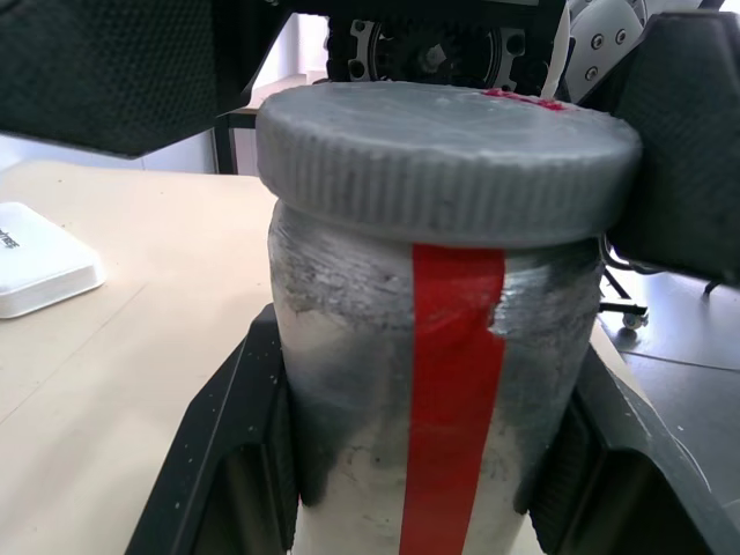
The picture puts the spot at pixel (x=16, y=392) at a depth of 28.1 cm.
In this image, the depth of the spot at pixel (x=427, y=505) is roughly 6.2 cm.
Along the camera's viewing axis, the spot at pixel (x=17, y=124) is 6.9 cm out.
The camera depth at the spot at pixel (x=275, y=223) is 6.1 cm.
